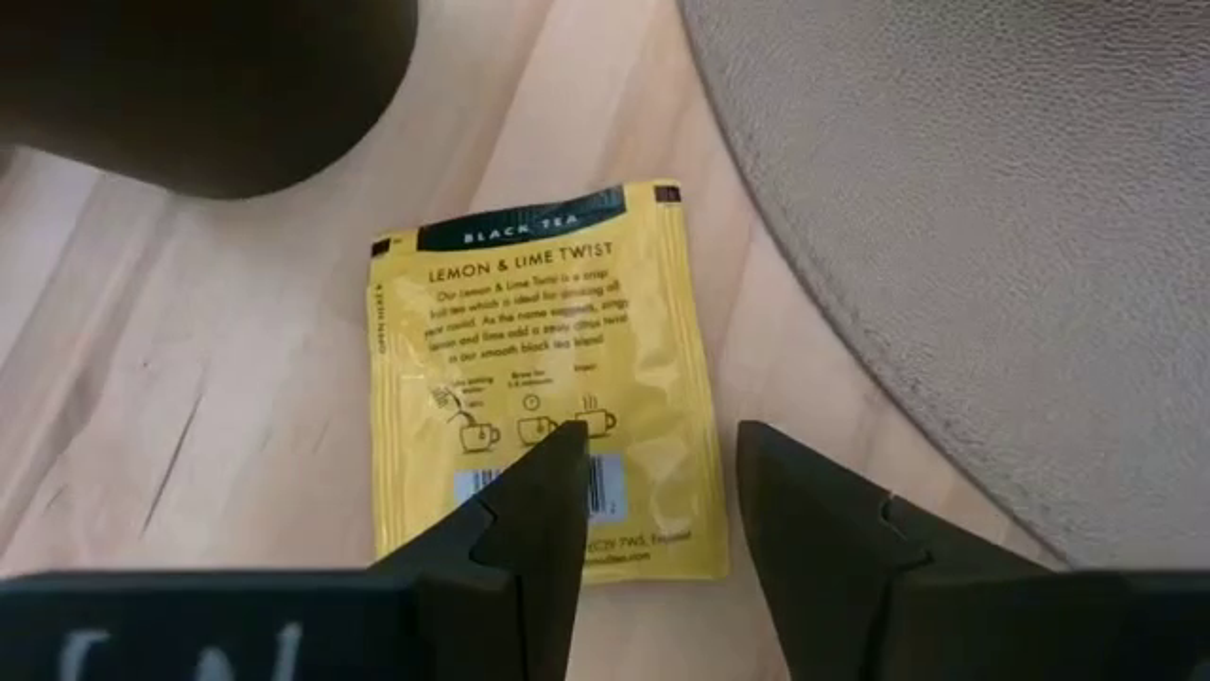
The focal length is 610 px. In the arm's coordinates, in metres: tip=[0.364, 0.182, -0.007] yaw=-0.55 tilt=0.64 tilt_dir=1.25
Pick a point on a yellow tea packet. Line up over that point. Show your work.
Yellow tea packet: at (549, 379)
Spot straight below the gripper: (666, 452)
Error right in the picture ~ -0.020 m
Error up in the picture ~ 0.013 m
Picture right, in the arm's axes = (cos(yaw), sin(yaw)) = (cos(-0.55), sin(-0.55)) = (0.853, -0.523)
Picture up, in the arm's axes = (-sin(yaw), cos(yaw)) = (0.523, 0.853)
Move = error right * picture right + error up * picture up = -0.020 * (0.853, -0.523) + 0.013 * (0.523, 0.853) = (-0.010, 0.022) m
Goal = tip + move = (0.364, 0.182) + (-0.010, 0.022) = (0.354, 0.204) m
Length of the move = sqrt((-0.010)**2 + 0.022**2) = 0.024 m
Lined up to begin with (within 0.02 m)? 0.024 >= 0.02, so no
